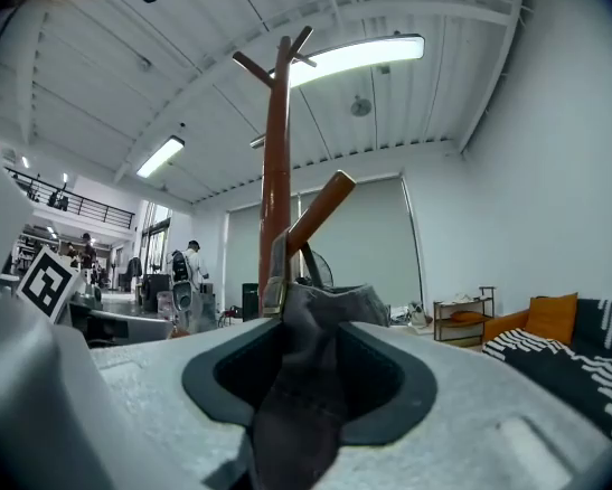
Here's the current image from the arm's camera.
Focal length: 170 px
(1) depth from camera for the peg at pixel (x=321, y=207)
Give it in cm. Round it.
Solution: 12
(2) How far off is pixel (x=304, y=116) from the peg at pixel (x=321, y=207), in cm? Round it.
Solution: 214
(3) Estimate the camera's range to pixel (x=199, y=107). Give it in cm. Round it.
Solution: 138
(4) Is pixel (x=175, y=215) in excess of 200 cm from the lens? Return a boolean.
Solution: true
